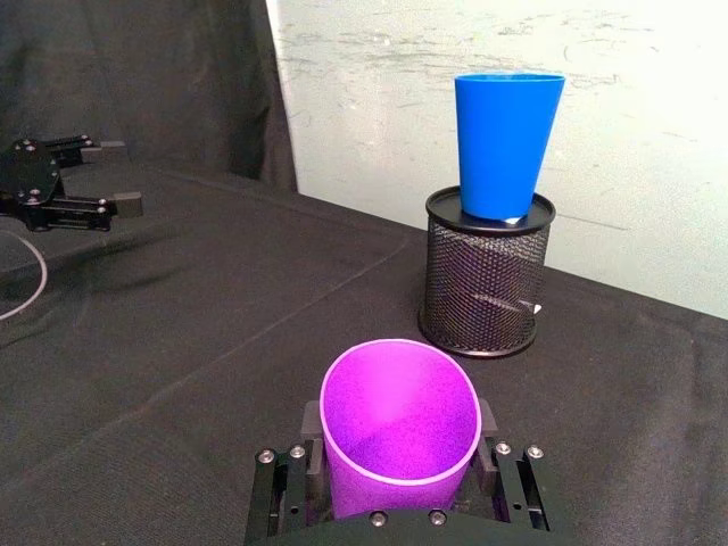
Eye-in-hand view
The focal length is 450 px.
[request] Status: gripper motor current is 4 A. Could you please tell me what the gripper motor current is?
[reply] The gripper motor current is 4 A.
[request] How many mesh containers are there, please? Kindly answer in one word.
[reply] One
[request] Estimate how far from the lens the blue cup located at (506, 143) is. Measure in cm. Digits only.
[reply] 25.5
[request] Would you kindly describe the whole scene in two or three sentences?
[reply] In the foreground, a black gripper holds a bright purple cup over a surface covered in dark cloth. Behind it, a tapered blue cup sits on top of a black mesh container next to a scuffed, pale wall. Another black gripper reaches in from the left, with a dark curtain hanging behind it.
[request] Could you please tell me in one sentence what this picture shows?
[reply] A robot gripper is holding a purple cup above a dark cloth, with a blue cup resting on a black mesh holder nearby.
